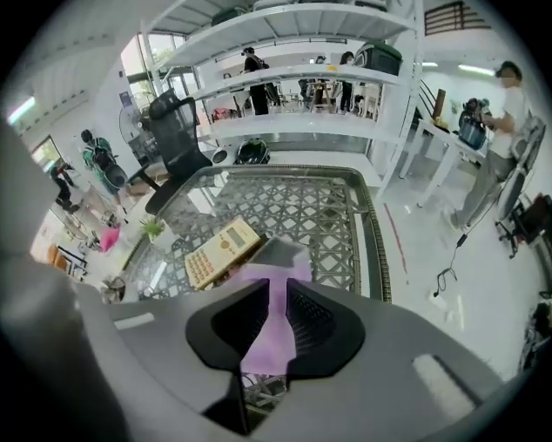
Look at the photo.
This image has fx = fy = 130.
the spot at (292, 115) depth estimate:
43.6 inches
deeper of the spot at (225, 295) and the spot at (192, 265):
the spot at (192, 265)
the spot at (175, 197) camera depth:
16.2 inches
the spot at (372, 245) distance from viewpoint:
8.6 inches
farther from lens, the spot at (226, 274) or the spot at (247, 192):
the spot at (247, 192)
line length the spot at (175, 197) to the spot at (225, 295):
19.6 inches
